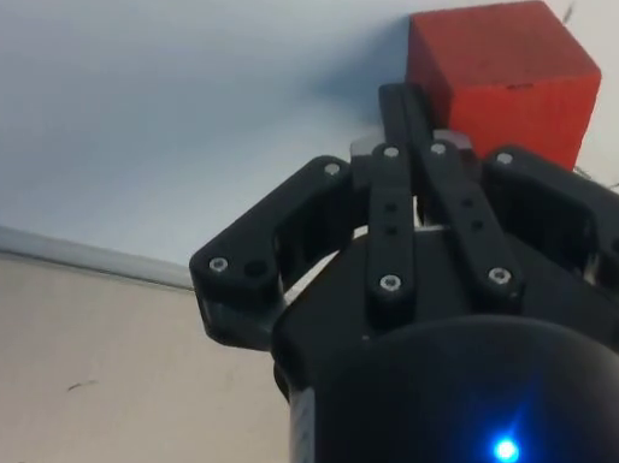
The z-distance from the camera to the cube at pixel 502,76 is 21.3 centimetres.
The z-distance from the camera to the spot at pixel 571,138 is 23.3 centimetres.
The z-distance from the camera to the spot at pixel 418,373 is 11.6 centimetres.
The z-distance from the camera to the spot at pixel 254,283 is 15.5 centimetres.
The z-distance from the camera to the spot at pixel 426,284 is 14.5 centimetres.
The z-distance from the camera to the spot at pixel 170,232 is 32.2 centimetres.
